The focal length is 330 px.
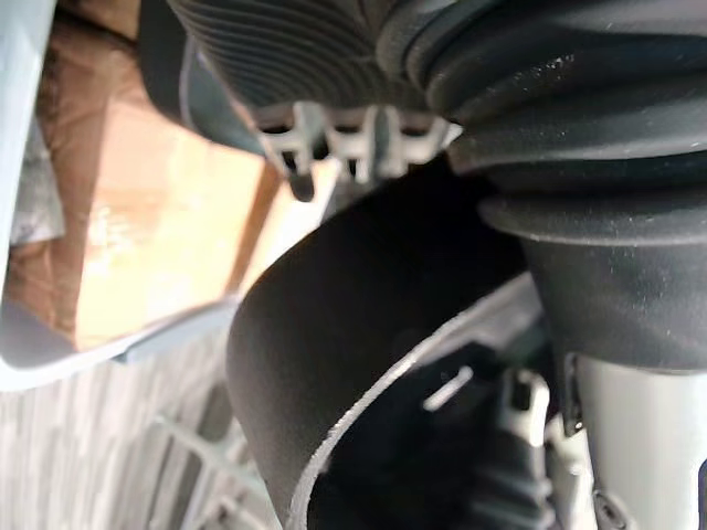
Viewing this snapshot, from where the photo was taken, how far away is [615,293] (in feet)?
0.199

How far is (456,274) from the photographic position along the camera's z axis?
8.6 cm

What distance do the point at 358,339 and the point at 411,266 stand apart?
24 mm

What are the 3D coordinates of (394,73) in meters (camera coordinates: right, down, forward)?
(0.007, -0.045, 0.074)

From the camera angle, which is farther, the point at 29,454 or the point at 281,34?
the point at 29,454

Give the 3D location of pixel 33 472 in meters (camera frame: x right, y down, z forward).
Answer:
(-0.944, 0.567, 0.934)

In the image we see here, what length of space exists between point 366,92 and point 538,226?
61mm

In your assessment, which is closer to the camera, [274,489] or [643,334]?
[643,334]

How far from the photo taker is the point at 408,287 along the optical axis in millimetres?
89

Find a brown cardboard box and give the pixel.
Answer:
[144,220]

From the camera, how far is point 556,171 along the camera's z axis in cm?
5.9

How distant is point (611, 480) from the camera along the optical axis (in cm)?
9.4

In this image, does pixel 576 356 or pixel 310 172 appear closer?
pixel 576 356

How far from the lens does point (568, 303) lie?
0.069 m

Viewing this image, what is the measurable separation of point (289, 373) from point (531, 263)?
72mm

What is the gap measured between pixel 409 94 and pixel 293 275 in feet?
0.200

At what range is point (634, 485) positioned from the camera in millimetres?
90

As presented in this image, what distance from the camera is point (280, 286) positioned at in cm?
10.4
